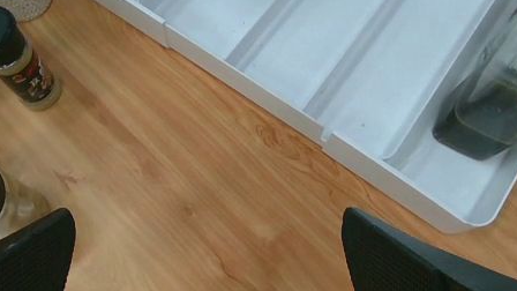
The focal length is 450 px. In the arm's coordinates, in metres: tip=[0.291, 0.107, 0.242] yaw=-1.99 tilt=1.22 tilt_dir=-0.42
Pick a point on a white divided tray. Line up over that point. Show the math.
White divided tray: at (341, 4)
Spot straight below the gripper: (211, 283)
Gap right in the image ≈ 0.128 m
Gap up in the image ≈ 0.264 m
Image right, in the arm's axes = (cos(yaw), sin(yaw)) = (cos(-1.99), sin(-1.99)) = (-0.407, -0.913)
Image up, in the arm's axes = (-sin(yaw), cos(yaw)) = (0.913, -0.407)
Move = gap right · image right + gap up · image up = 0.128 · (-0.407, -0.913) + 0.264 · (0.913, -0.407) = (0.189, -0.224) m
New position = tip + move = (0.291, 0.107) + (0.189, -0.224) = (0.480, -0.117) m
Length of the move = √(0.189² + (-0.224)²) = 0.293 m
Already lined up (within 0.02 m)? 0.293 ≥ 0.02, so no
